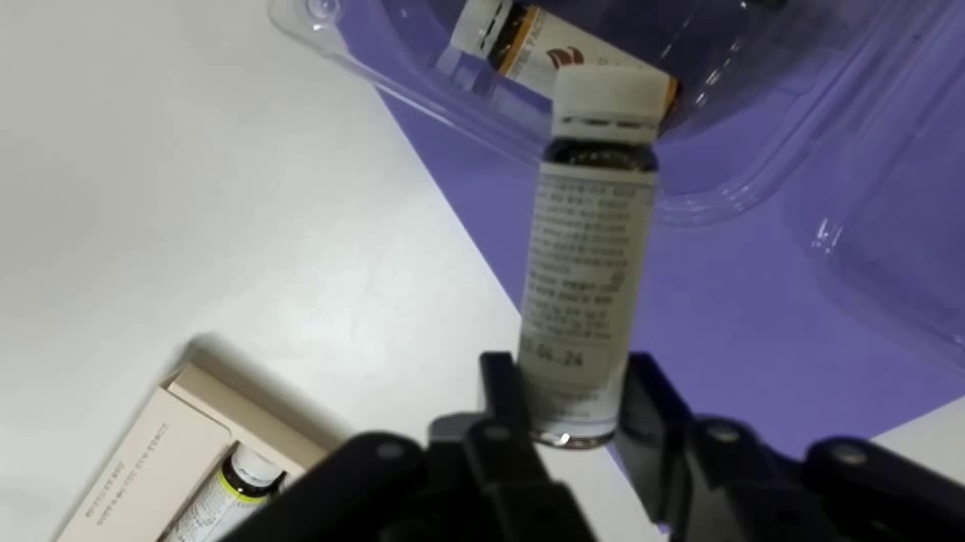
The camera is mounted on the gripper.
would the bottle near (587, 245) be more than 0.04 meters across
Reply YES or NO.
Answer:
NO
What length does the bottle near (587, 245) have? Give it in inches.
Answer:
Around 3.1 inches, longest side.
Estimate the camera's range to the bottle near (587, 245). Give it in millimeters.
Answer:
147 millimeters, roughly.
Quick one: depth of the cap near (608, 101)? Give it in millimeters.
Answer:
Maybe 143 millimeters.
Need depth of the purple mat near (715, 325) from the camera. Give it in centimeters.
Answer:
Maybe 30.1 centimeters.
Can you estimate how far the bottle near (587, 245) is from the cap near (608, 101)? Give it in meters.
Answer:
It's about 0.028 meters.
